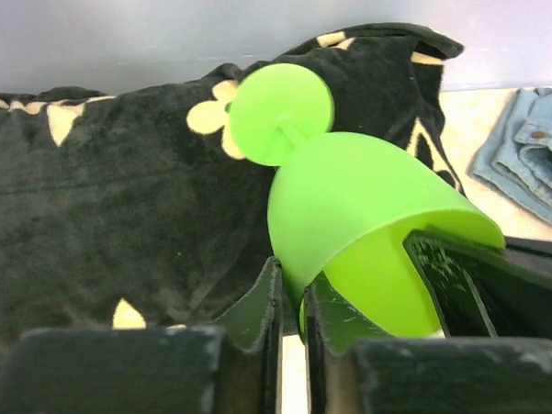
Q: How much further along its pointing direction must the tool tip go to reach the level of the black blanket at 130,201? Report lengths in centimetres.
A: ~14.4 cm
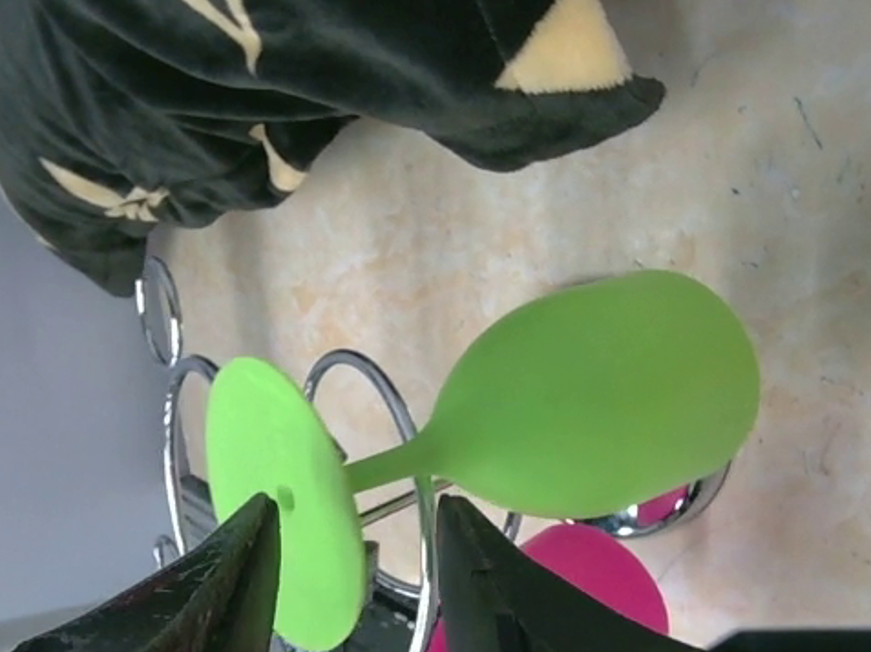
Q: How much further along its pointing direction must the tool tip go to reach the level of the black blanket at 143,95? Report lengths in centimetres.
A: ~30.6 cm
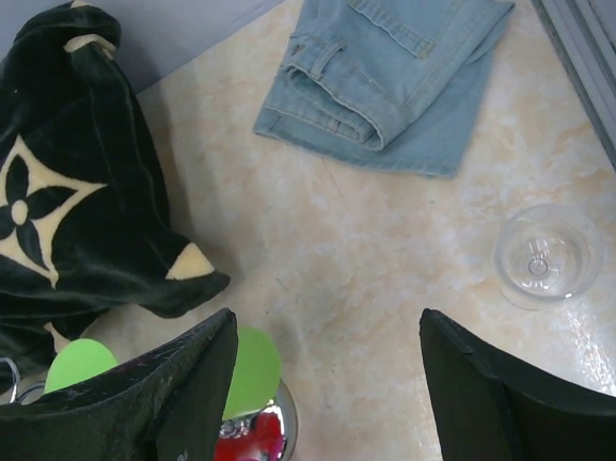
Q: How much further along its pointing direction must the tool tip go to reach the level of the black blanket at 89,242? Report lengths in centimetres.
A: ~19.8 cm
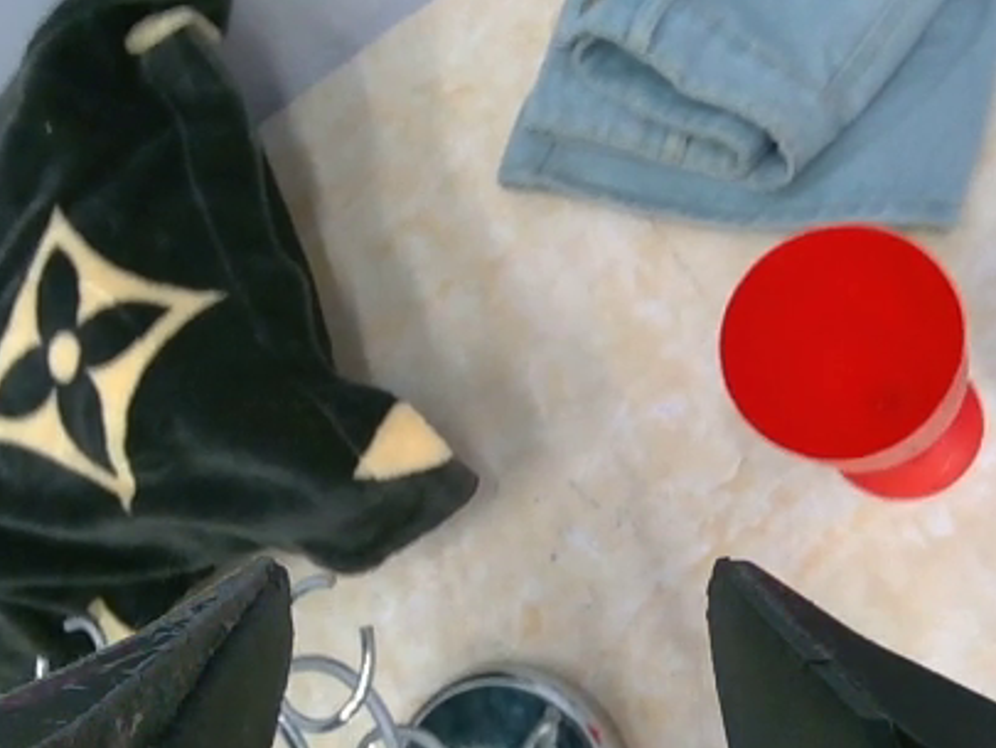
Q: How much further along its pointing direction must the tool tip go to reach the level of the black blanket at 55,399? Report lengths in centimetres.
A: ~24.4 cm
